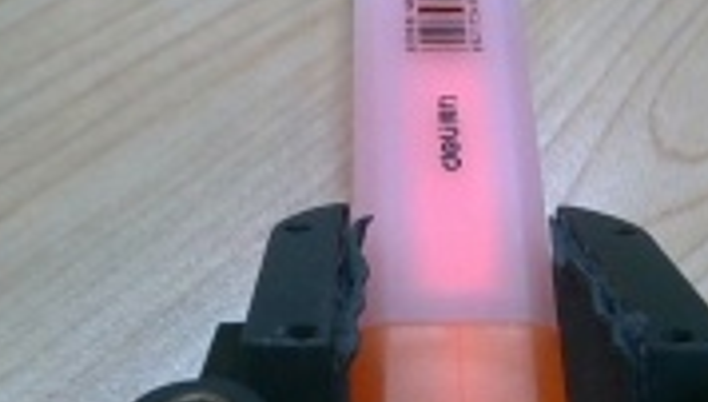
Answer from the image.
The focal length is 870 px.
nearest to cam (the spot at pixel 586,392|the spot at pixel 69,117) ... the spot at pixel 586,392
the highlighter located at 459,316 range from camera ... 8.9 centimeters
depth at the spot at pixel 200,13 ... 15.1 centimeters
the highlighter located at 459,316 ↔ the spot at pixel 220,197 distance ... 5.2 centimeters
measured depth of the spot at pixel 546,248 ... 9.8 centimeters
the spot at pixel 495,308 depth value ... 9.0 centimeters
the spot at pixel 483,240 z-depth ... 9.4 centimeters
